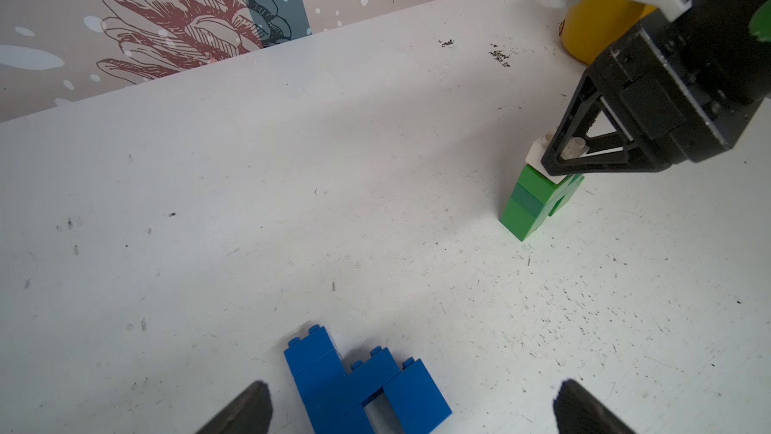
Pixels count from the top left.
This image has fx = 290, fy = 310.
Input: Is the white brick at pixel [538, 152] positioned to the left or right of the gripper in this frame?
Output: right
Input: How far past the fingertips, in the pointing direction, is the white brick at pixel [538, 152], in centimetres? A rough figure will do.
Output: about 17 cm
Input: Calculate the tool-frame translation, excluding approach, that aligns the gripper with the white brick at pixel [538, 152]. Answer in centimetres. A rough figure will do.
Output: right 10 cm; up 3 cm
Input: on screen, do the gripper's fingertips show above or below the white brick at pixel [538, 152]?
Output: below
